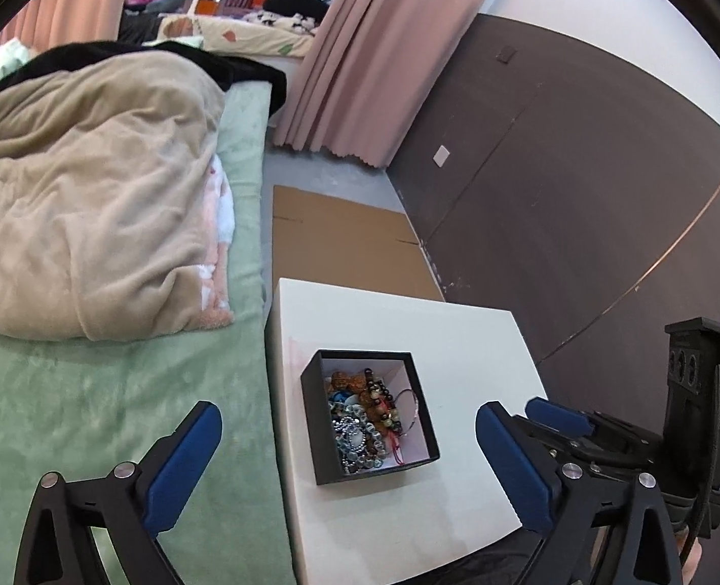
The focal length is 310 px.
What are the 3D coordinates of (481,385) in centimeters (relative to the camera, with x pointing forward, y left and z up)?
(41.8, -17.9, -13.3)

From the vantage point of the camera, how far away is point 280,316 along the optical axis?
13.88 inches

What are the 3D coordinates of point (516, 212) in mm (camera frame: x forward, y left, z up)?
(962, -543, 283)

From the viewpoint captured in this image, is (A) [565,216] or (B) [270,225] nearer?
(A) [565,216]

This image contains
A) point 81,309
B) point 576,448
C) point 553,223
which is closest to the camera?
point 576,448

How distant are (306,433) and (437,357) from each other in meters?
0.22

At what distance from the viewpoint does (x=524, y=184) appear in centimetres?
93.4

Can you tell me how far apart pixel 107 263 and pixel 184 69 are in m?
0.44

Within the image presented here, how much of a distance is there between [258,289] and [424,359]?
23.6 centimetres

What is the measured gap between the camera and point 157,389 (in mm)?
239

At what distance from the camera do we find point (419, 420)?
28.7 centimetres

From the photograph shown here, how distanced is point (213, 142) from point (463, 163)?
1.07 m

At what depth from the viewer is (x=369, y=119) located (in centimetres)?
149.3

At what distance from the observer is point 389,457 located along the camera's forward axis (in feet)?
0.94

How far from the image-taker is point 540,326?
2.745 ft

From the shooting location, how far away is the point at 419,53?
3.910ft

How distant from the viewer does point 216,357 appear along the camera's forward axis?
0.29 metres

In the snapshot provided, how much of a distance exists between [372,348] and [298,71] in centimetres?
139.0

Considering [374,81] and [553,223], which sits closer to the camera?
[553,223]

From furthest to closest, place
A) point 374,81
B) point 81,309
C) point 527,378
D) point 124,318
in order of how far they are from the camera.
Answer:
point 374,81, point 527,378, point 124,318, point 81,309

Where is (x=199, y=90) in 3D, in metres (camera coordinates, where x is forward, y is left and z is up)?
(0.431, 0.289, 0.382)

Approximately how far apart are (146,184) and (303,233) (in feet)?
2.89

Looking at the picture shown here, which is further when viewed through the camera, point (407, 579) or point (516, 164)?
point (516, 164)
